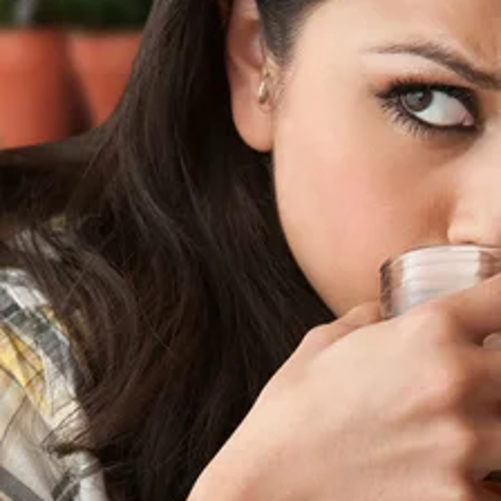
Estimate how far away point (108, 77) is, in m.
2.854
